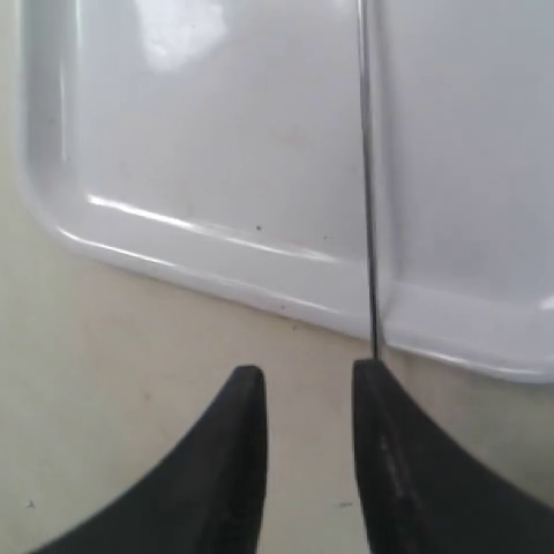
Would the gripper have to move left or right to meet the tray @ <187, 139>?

Left.

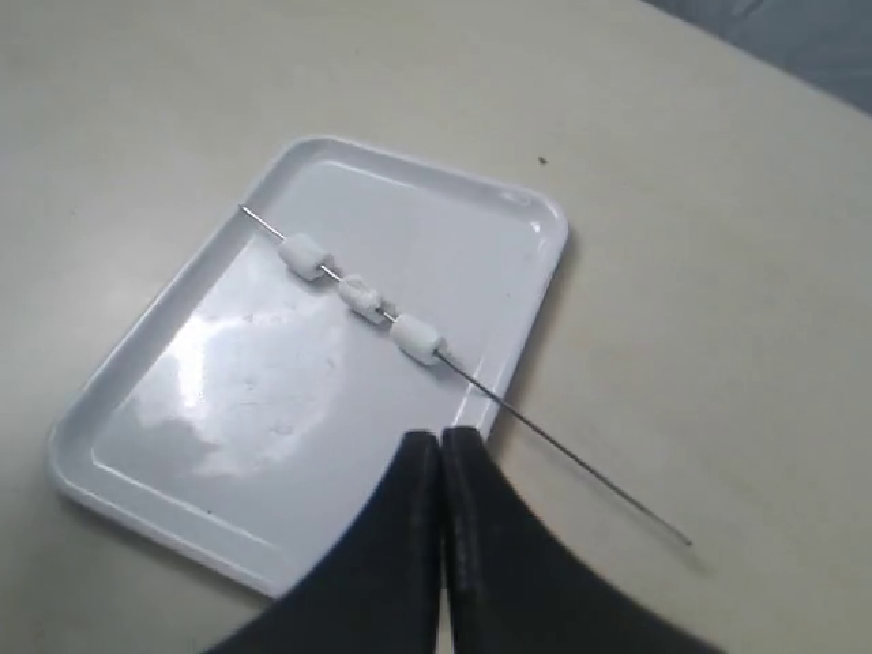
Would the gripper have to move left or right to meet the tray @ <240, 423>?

Left.

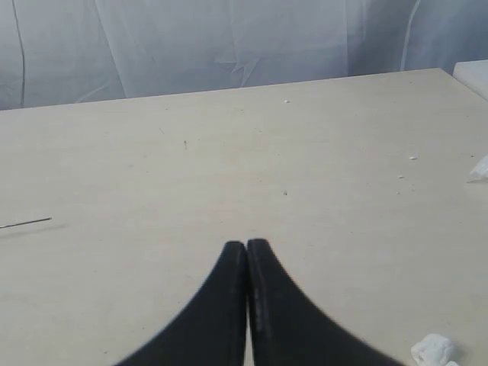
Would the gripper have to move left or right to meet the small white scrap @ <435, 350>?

Right.

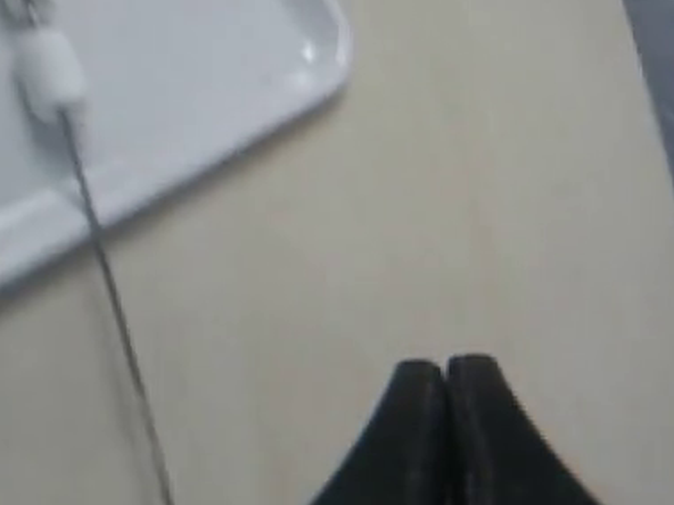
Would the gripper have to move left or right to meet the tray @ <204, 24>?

Left.

